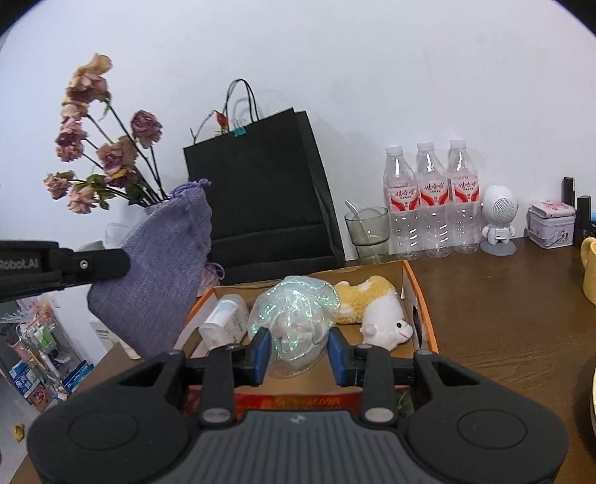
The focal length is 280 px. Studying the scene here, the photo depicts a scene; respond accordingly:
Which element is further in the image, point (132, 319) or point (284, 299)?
point (132, 319)

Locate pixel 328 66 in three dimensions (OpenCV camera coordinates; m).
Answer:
(0.056, -0.386, 0.424)

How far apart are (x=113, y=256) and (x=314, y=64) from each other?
498mm

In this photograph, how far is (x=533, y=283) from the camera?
336 millimetres

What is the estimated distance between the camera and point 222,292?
0.465 meters

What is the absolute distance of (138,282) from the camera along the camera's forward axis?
16.8cm

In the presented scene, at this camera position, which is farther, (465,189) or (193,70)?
(193,70)

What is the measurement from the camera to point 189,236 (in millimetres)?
215

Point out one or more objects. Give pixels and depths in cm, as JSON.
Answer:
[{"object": "box", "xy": [419, 294], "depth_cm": 29.6}, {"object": "iridescent organza bag", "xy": [294, 316], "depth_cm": 13.5}, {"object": "pouch", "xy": [160, 268], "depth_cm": 18.8}, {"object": "white plastic case", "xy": [223, 320], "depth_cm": 38.5}, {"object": "plush sheep", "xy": [376, 309], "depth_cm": 33.3}]

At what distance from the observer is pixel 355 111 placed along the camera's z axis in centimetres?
45.8

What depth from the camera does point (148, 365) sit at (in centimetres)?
7.7

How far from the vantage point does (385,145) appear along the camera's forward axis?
18.77 inches

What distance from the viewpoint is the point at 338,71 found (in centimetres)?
42.5

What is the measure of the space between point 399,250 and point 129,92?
772mm

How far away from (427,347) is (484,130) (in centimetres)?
45.3

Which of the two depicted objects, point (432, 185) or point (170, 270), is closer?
point (170, 270)

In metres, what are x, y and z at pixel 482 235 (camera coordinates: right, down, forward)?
(0.374, -0.068, 0.473)

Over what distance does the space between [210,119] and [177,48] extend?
23.7cm
